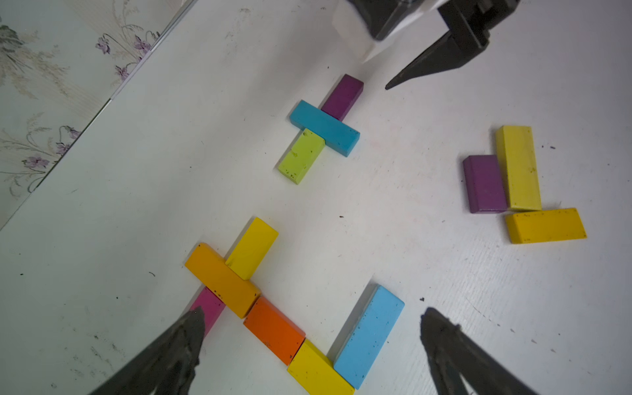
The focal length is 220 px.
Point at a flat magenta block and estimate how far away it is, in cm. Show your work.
Position in the image: (209, 305)
Opposite edges: (193, 303), (216, 320)
Span in pixels = sqrt((216 - 193)^2 + (320 - 303)^2) = 29 px
Physical span ≈ 3.2 cm
Distance from the camera = focal length * physical span / span in pixels = 220 * 3.2 / 29 = 24.3 cm
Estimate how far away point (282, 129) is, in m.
0.299
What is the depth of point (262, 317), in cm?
23.0
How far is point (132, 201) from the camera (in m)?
0.302
